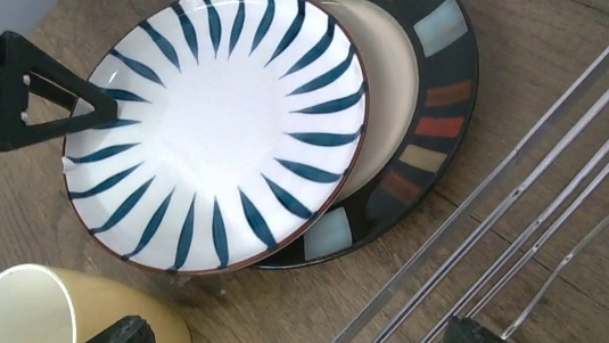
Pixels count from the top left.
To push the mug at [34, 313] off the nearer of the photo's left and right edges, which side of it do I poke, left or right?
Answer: right
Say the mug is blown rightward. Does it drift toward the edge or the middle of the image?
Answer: the middle
